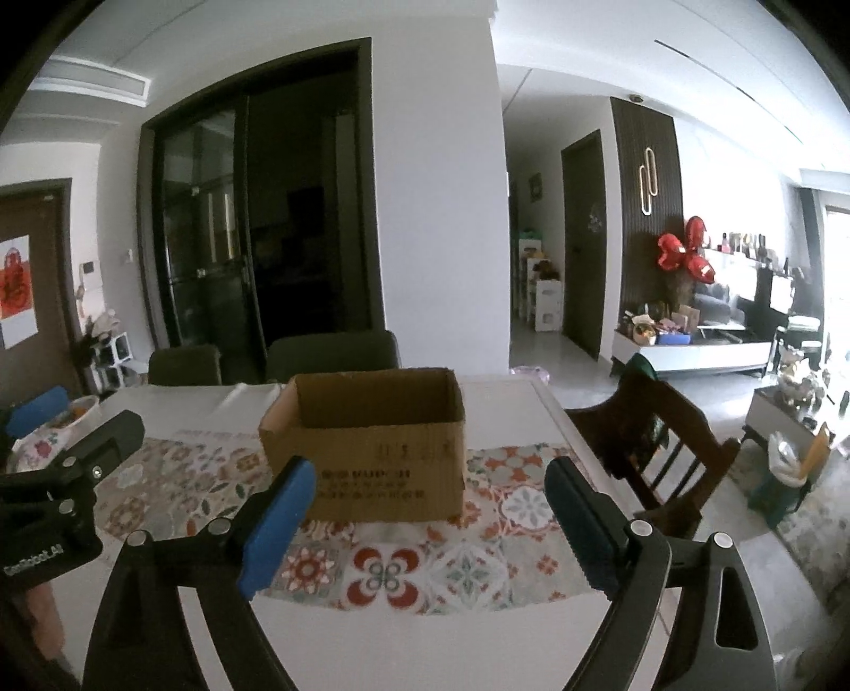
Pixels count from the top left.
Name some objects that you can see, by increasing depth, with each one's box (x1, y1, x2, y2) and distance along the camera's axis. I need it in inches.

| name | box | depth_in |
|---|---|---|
| brown cardboard box | [259, 369, 465, 521] | 12.9 |
| patterned table runner | [95, 431, 590, 614] | 13.0 |
| brown wooden chair | [567, 375, 740, 538] | 23.0 |
| dark green chair | [266, 330, 400, 383] | 32.4 |
| dark green chair | [148, 344, 222, 386] | 32.7 |
| black sliding glass door | [157, 105, 263, 383] | 59.6 |
| red balloon | [686, 253, 715, 284] | 68.8 |
| red balloon | [685, 216, 706, 251] | 71.9 |
| red balloon | [658, 233, 686, 271] | 74.6 |
| dark wooden door | [562, 130, 607, 359] | 105.9 |

